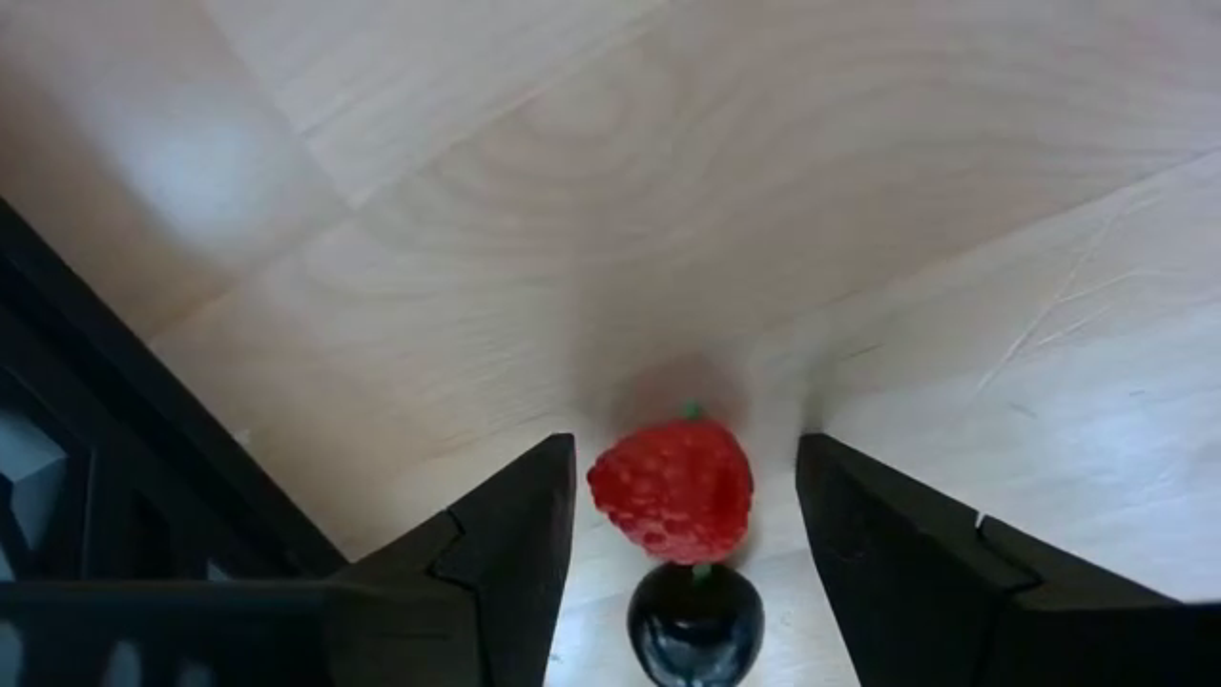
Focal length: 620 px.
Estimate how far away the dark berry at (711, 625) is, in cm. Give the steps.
True size ~ 2.6 cm
Edge pixels: (628, 625), (762, 625)
Size in the image = 762 - 628 = 134 px
Depth = focal length * true size / size in the image = 620 * 2.6 / 134 = 12.0 cm
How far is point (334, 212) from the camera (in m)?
0.099
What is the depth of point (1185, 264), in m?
0.086
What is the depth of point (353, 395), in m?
0.118
